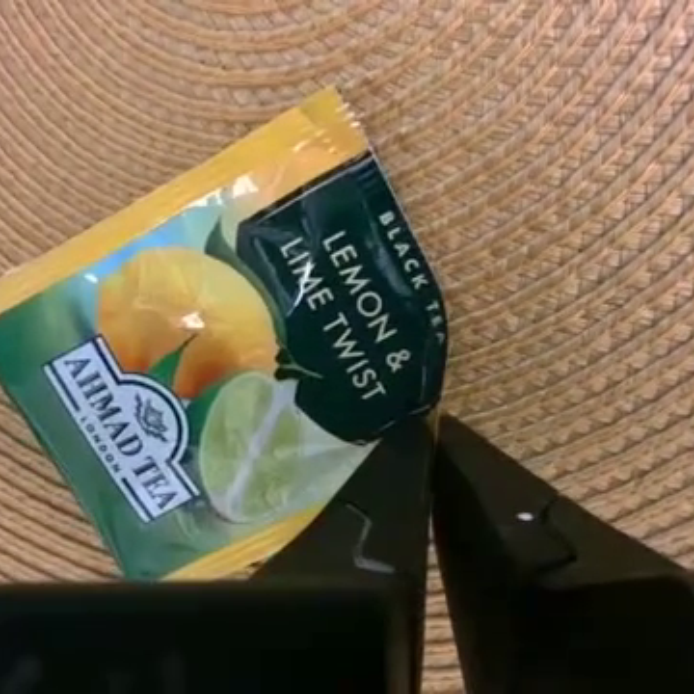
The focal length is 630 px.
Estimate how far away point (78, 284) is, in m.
0.108
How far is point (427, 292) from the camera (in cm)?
10.3
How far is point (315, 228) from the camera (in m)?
0.103
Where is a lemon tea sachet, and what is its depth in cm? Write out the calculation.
Location: (211, 346)
Opposite edges: (57, 461), (418, 250)
Apparent size = √((418 - 57)² + (461 - 250)²) = 418 px
True size ≈ 7.3 cm
Distance from the camera = focal length × true size / apparent size = 630 × 7.3 / 418 = 11.0 cm
